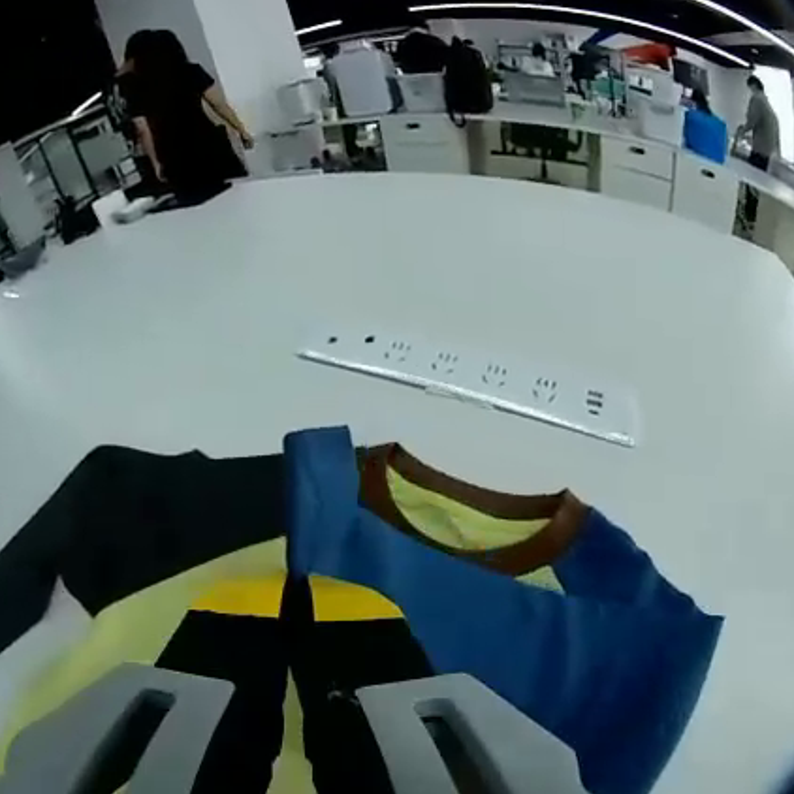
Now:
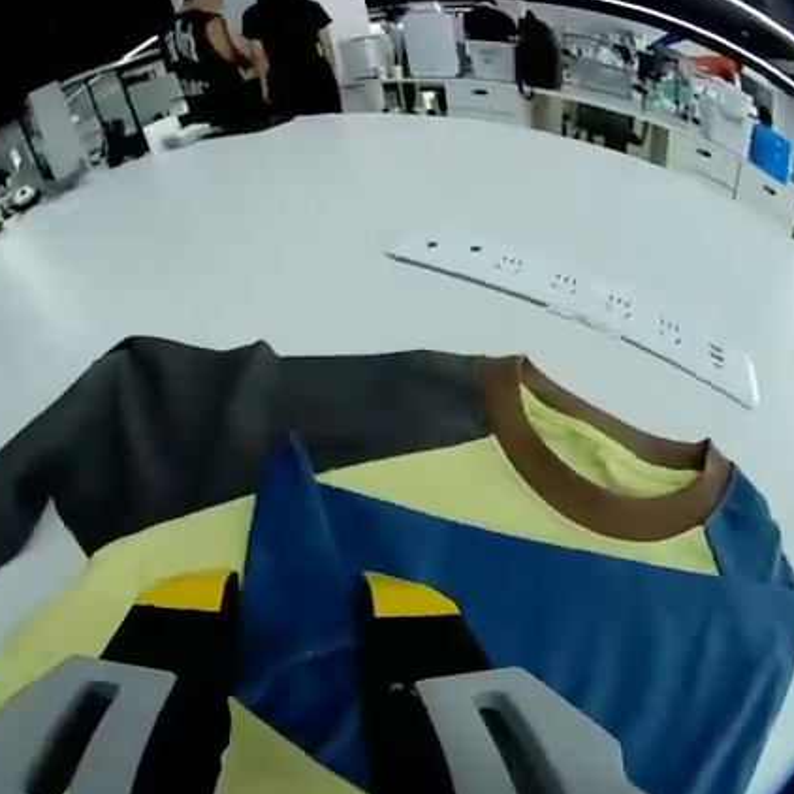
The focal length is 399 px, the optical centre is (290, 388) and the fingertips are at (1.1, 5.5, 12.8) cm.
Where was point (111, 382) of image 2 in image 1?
[93, 482]
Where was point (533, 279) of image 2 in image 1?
[417, 362]
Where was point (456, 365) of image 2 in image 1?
[341, 456]
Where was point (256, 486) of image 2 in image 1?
[205, 558]
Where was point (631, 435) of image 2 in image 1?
[484, 497]
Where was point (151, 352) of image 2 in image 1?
[120, 458]
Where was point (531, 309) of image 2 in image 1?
[413, 392]
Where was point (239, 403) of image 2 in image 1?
[188, 499]
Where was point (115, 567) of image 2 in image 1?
[113, 622]
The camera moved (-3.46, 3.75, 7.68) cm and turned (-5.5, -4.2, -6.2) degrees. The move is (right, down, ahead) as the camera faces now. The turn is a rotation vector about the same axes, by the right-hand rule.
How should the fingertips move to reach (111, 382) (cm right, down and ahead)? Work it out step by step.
Same point in image 1: (93, 482)
Lens distortion: too large to triangulate
Depth by eye ~ 23.5 cm
Right of the camera ~ -11.3 cm
Down from the camera ~ -0.3 cm
Offset = (right, down, depth) - fingertips = (-11.3, -0.3, 23.5) - (1.1, 5.5, 12.8) = (-12.4, -5.8, 10.7) cm
If I closed now, would that point be between the fingertips? no
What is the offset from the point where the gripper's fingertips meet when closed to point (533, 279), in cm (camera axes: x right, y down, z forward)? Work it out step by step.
Same point in image 1: (417, 362)
Lens distortion: too large to triangulate
Depth by eye ~ 23.7 cm
Right of the camera ~ 17.2 cm
Down from the camera ~ -7.7 cm
Offset = (right, down, depth) - fingertips = (17.2, -7.7, 23.7) - (1.1, 5.5, 12.8) = (16.1, -13.2, 10.9) cm
If I closed now, would that point be between the fingertips? no
